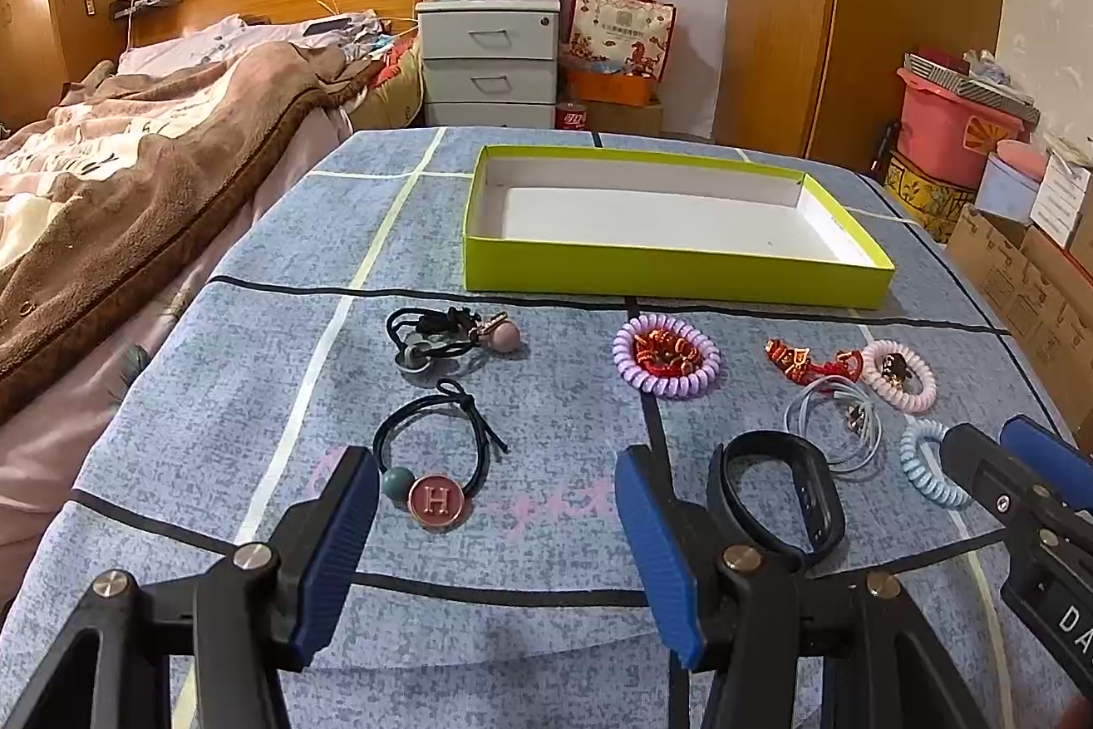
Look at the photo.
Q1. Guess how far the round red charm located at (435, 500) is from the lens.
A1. Maybe 174 millimeters.

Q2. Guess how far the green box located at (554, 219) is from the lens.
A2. Maybe 345 millimeters.

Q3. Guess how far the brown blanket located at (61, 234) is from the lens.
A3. Maybe 443 millimeters.

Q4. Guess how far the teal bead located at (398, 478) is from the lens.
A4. Maybe 180 millimeters.

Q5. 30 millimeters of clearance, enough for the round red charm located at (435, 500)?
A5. Yes

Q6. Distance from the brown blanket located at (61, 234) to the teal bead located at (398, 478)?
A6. ~575 millimeters

